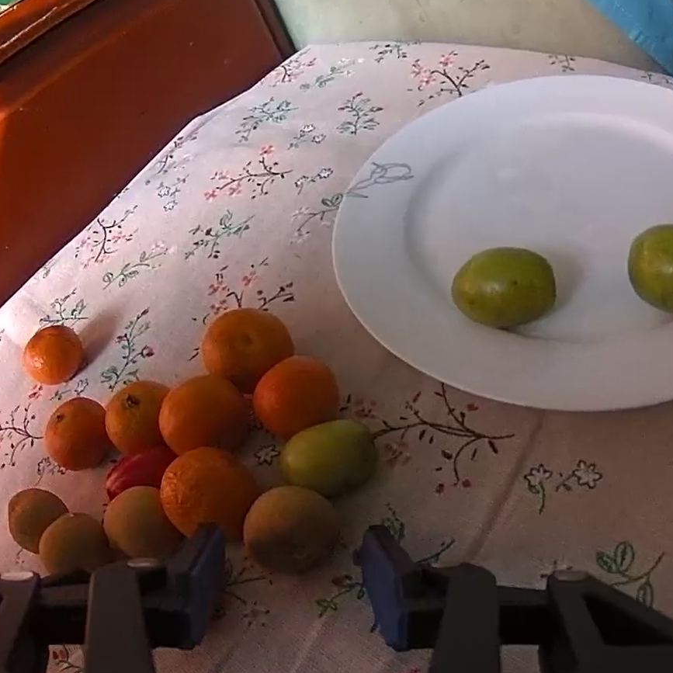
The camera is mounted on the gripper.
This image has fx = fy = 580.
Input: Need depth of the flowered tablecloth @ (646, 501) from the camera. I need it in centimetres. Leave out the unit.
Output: 14.3
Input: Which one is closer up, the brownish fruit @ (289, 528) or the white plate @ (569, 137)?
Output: brownish fruit
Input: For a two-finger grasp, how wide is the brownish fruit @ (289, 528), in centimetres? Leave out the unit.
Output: 2.7
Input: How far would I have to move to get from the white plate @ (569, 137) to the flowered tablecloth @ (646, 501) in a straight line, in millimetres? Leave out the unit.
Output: 182
